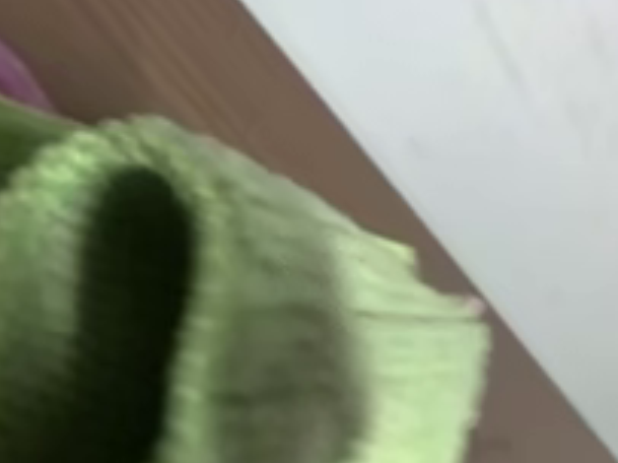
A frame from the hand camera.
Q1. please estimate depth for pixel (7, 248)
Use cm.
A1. 7.9 centimetres

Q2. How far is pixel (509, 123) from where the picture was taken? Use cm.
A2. 48.0 centimetres

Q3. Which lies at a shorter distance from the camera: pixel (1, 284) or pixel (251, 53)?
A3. pixel (1, 284)

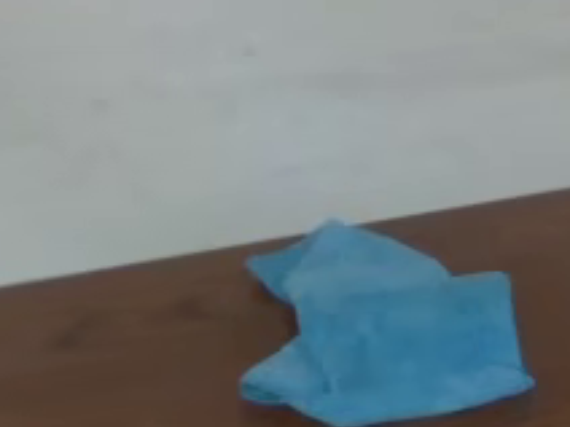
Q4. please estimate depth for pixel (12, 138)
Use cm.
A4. 71.8 centimetres

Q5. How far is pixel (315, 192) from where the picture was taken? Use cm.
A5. 80.0 centimetres

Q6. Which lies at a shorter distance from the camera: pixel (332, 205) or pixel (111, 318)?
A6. pixel (111, 318)

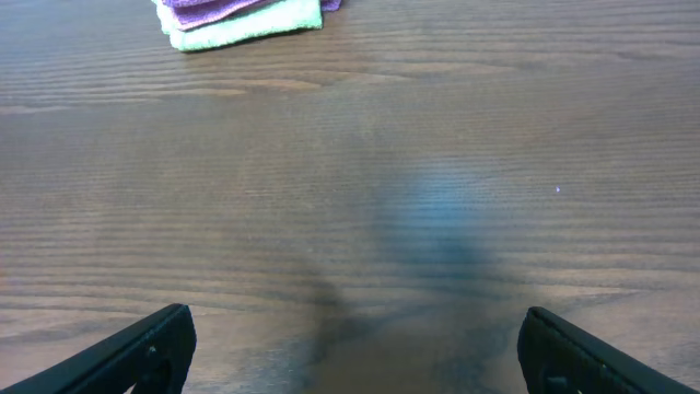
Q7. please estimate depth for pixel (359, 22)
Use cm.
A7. 33.5 centimetres

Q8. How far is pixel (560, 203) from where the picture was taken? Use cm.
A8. 21.4 centimetres

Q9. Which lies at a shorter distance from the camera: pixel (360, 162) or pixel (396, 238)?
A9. pixel (396, 238)

